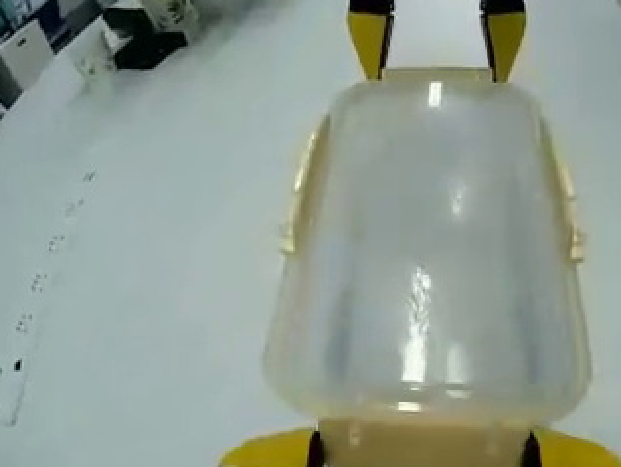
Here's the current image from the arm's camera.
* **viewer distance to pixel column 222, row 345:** 9.6 inches.
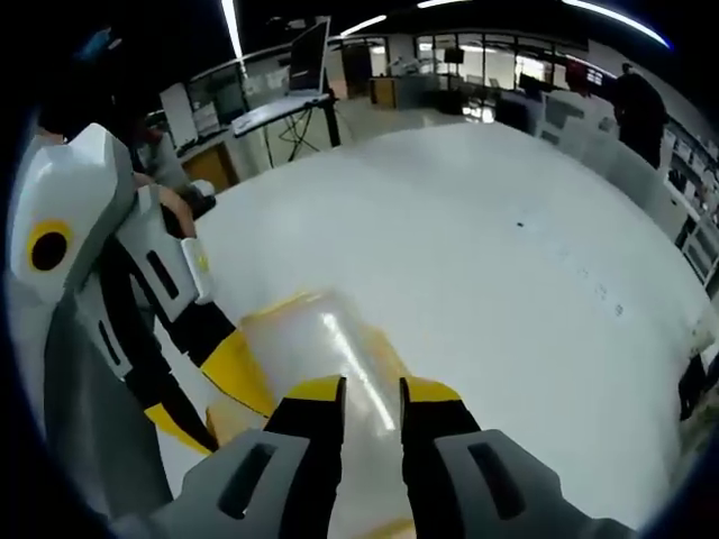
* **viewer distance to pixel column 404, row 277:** 10.6 inches.
